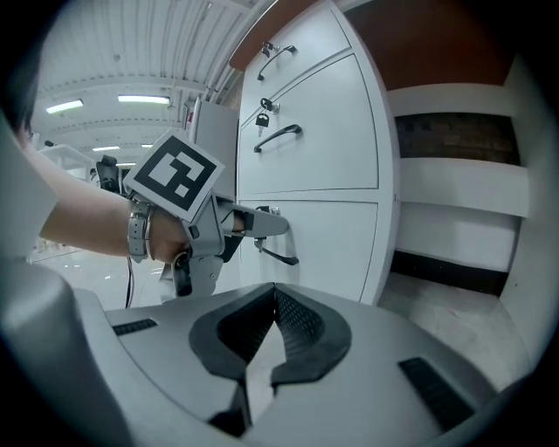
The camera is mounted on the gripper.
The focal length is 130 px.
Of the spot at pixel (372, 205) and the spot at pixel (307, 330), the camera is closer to the spot at pixel (307, 330).
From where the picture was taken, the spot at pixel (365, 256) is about 4.5 inches away.
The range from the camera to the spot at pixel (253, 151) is 10.1 inches.
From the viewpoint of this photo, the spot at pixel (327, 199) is 5.5 inches away.
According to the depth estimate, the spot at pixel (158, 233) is 3.7 inches from the camera.
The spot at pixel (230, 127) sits 55.7 inches from the camera.
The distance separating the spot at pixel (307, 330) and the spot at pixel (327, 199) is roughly 4.8 inches.
